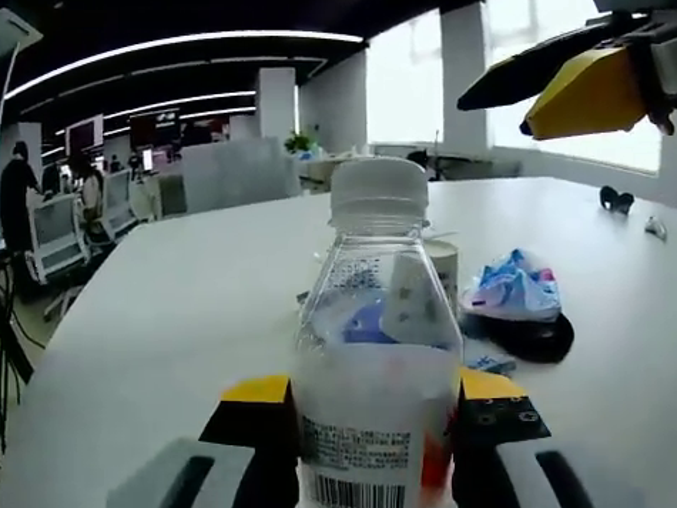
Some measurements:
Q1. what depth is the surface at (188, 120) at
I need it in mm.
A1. Approximately 5043 millimeters.

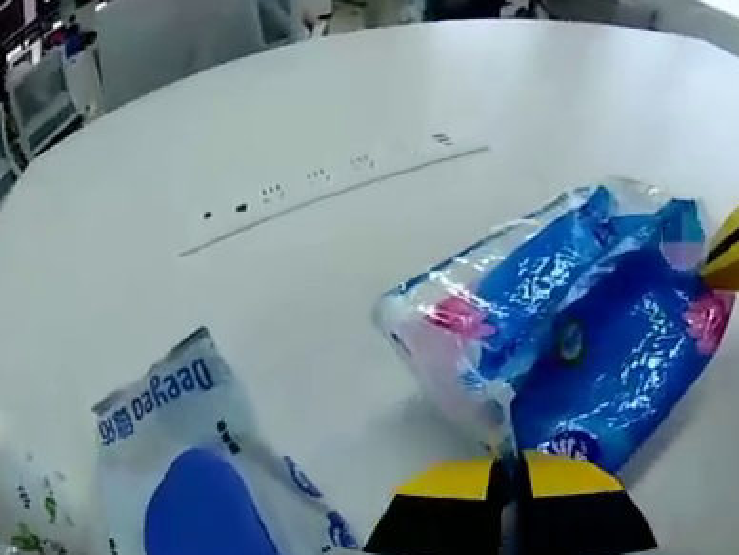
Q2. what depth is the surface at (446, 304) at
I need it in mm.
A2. Approximately 136 millimeters.

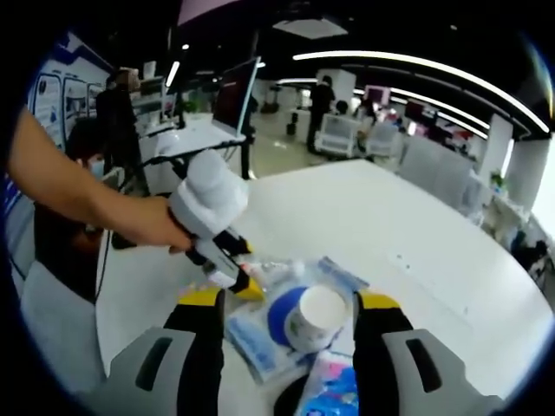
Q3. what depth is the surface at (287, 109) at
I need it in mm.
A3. Approximately 4568 millimeters.

